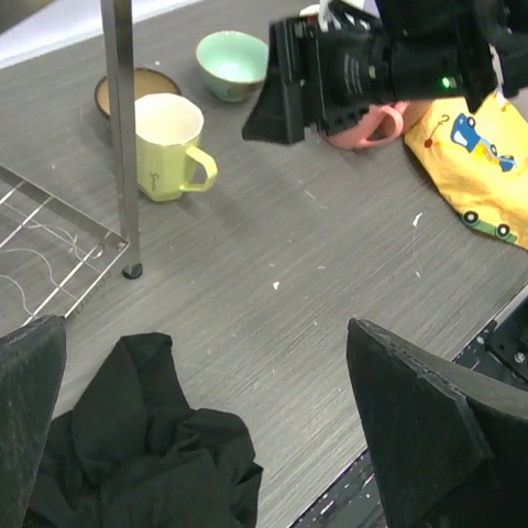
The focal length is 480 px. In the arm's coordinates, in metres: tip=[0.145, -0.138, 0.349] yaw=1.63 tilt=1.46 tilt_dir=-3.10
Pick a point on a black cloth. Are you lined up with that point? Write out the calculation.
Black cloth: pixel (149, 462)
Spot straight below the gripper: (170, 468)
Gap right in the picture ≈ -0.016 m
Gap up in the picture ≈ 0.006 m
Picture right, in the arm's axes = (cos(yaw), sin(yaw)) = (cos(1.63), sin(1.63)) = (-0.059, 0.998)
Picture up, in the arm's axes = (-sin(yaw), cos(yaw)) = (-0.998, -0.059)
Move = gap right × picture right + gap up × picture up = -0.016 × (-0.059, 0.998) + 0.006 × (-0.998, -0.059) = (-0.005, -0.016) m
Target = tip + move = (0.145, -0.138) + (-0.005, -0.016) = (0.140, -0.154) m
Distance to move = √((-0.005)² + (-0.016)²) = 0.017 m
Lined up (within 0.02 m)? 0.017 < 0.02, so yes
